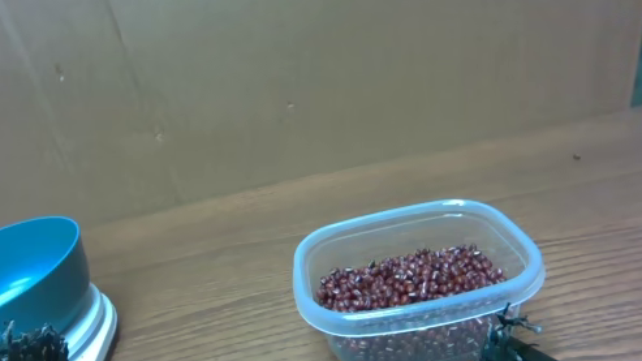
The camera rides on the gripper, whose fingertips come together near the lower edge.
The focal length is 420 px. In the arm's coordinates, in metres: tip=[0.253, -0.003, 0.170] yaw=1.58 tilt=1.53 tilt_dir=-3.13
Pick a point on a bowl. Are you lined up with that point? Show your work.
Bowl: pixel (422, 335)
Going straight down, the gripper lands: below the picture
Offset right in the picture: about 0.061 m
Offset up in the picture: about 0.125 m
Picture right, in the arm's axes = (cos(yaw), sin(yaw)) = (cos(1.58), sin(1.58)) = (-0.009, 1.000)
Picture up, in the arm's axes = (-sin(yaw), cos(yaw)) = (-1.000, -0.009)
Move = offset right * picture right + offset up * picture up = 0.061 * (-0.009, 1.000) + 0.125 * (-1.000, -0.009) = (-0.126, 0.060) m
Goal = tip + move = (0.253, -0.003) + (-0.126, 0.060) = (0.127, 0.057) m
Length of the move = sqrt((-0.126)^2 + 0.060^2) = 0.140 m
Lined up (within 0.02 m)? 0.140 >= 0.02, so no
